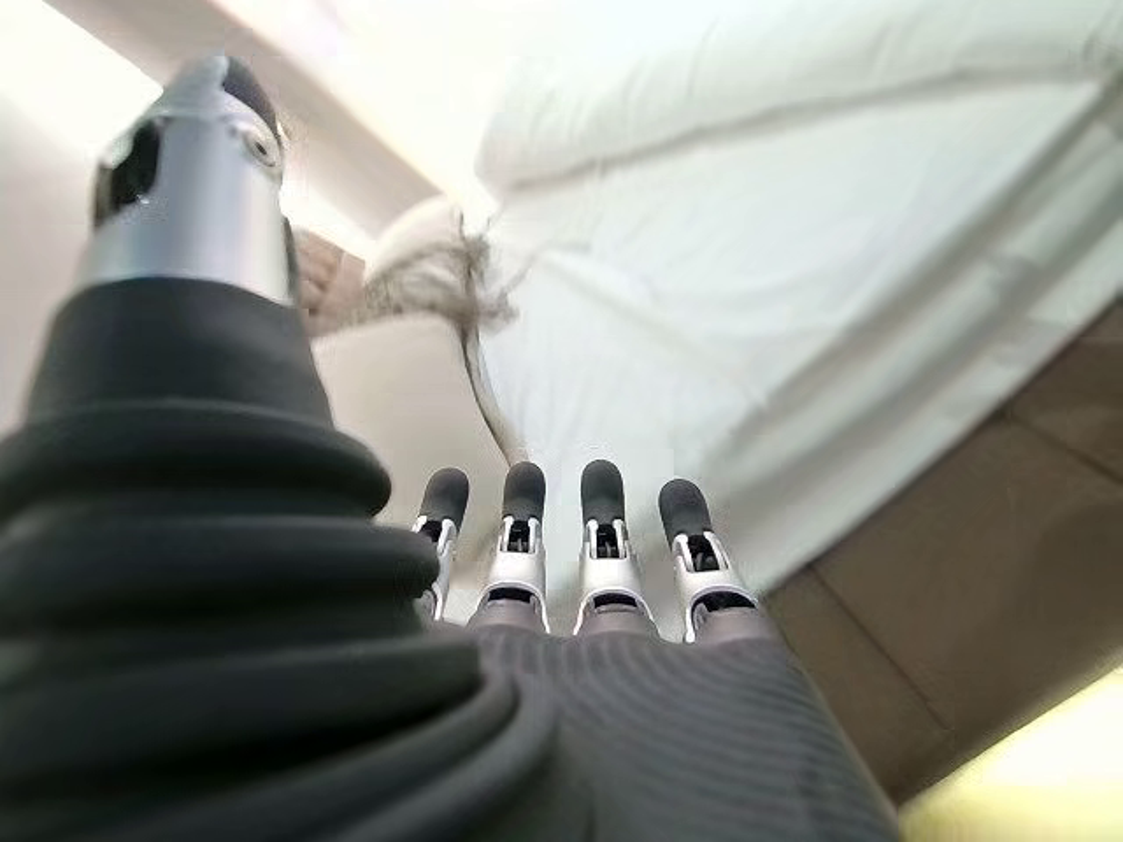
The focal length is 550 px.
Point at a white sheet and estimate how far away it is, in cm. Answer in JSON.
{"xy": [778, 316], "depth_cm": 50.2}
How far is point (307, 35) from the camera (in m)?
2.636
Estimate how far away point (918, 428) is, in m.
0.499
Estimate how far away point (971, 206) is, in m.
0.439
